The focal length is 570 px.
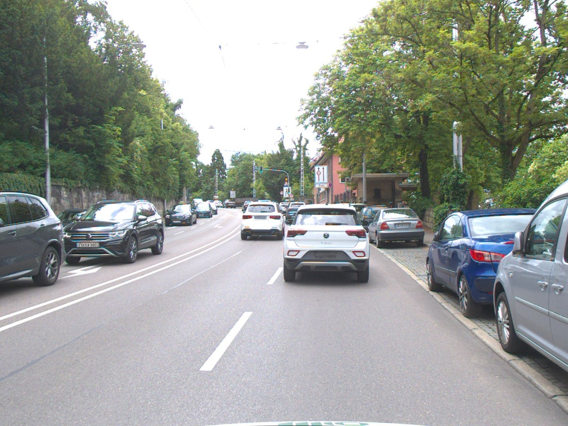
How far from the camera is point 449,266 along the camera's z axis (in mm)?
9151

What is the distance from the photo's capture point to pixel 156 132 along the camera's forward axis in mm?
45533

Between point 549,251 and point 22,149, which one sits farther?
point 22,149

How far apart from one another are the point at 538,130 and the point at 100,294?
693 inches

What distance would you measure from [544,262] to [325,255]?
5.91 meters

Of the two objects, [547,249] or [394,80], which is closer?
[547,249]

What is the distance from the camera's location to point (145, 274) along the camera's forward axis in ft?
43.1

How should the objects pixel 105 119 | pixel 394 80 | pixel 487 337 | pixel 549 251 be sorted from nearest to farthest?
pixel 549 251 < pixel 487 337 < pixel 394 80 < pixel 105 119

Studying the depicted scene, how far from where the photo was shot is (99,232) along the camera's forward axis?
589 inches

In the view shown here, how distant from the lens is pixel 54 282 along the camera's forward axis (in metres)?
11.2

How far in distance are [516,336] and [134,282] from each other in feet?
25.8

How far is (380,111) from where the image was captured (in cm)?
3230

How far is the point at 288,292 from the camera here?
34.1ft

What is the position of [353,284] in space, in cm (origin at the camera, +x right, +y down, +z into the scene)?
(138, 136, 1132)

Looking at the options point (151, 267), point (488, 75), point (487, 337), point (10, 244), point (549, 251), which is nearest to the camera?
point (549, 251)

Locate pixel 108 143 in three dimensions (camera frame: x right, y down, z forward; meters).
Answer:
(-9.28, -3.50, 30.48)

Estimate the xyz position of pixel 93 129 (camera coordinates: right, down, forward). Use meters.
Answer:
(-10.50, -4.38, 31.66)

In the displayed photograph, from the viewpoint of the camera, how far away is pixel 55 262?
1143cm

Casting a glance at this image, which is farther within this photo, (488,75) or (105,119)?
(105,119)

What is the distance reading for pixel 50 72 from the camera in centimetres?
2519

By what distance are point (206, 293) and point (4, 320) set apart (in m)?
3.42

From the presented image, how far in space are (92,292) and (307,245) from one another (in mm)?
3972

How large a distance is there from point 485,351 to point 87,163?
2747 centimetres
